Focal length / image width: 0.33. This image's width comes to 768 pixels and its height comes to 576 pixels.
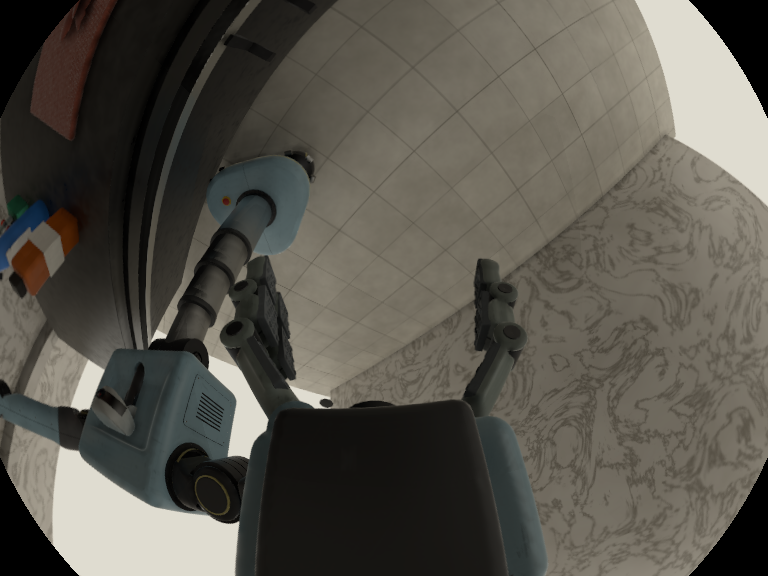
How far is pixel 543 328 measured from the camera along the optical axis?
1366mm

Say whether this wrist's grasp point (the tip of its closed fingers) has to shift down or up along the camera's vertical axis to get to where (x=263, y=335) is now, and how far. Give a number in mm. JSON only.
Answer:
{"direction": "down", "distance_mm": 26}

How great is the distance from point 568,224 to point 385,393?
2.084m

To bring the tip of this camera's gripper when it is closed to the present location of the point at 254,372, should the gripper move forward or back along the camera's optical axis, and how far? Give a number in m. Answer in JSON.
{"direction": "back", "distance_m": 0.075}

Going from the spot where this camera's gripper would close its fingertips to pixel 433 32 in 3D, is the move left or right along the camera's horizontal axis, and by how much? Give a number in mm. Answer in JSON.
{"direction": "right", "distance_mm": 221}

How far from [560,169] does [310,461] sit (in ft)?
5.747

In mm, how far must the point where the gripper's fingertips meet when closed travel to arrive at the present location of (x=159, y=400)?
444

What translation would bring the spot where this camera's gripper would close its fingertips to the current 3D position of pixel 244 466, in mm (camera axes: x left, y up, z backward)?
(207, -276, -129)

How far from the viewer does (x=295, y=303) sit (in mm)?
1777

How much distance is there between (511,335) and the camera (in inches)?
3.53

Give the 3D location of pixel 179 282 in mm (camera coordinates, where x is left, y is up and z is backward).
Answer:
(1442, 39, -1376)

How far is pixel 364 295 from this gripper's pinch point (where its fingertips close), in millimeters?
1642

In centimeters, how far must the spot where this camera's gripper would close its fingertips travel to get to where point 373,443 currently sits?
11.9

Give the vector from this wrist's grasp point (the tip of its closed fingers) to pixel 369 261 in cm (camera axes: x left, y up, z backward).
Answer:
(8.6, 16.0, -142.8)

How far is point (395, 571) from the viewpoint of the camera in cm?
1.5

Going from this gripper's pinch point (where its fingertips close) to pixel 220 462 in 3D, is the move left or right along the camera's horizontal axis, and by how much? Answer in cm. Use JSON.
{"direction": "left", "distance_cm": 22.9}

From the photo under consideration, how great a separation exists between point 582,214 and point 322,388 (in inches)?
124.60

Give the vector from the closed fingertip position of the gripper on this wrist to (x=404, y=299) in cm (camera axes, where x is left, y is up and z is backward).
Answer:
(-15.5, -9.0, -170.1)

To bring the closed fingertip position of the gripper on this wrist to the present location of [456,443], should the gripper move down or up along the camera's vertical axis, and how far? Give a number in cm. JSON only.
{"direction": "down", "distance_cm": 2.7}

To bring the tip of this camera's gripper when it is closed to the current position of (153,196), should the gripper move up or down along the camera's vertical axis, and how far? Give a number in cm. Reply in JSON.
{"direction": "up", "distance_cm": 22.3}
